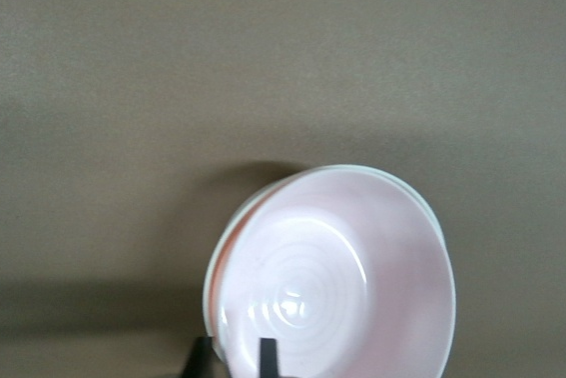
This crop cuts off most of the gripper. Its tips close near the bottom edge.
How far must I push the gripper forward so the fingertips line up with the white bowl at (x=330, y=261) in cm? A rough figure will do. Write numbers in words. Three centimetres.
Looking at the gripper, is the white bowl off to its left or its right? Right.
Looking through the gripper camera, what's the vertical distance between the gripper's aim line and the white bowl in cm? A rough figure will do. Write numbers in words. Four centimetres up.
